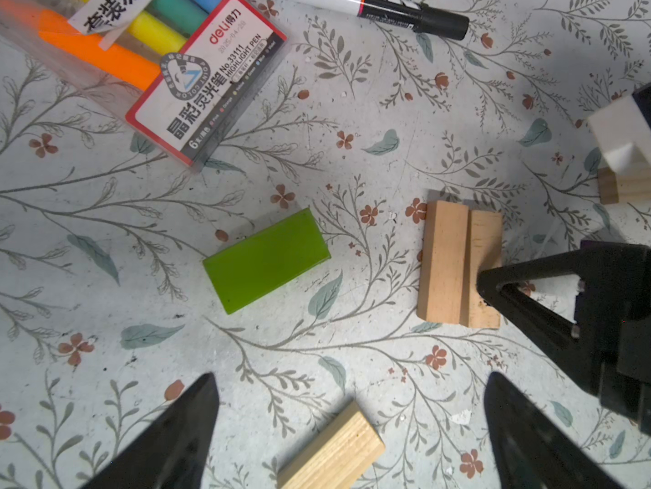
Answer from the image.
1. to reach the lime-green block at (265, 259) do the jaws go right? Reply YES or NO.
NO
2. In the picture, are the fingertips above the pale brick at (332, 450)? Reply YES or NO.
YES
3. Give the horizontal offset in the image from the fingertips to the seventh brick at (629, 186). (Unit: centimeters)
Right: 23.0 centimeters
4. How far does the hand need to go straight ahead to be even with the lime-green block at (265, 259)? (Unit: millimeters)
75 millimeters
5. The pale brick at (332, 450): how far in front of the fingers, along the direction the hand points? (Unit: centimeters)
4.2 centimeters
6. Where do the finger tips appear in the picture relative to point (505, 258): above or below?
Below
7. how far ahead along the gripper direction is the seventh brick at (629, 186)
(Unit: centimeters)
16.9 centimeters
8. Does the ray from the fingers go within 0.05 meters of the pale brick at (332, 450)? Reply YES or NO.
NO
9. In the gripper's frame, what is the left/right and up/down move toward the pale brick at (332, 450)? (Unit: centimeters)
Left: 1.0 centimeters / down: 10.7 centimeters
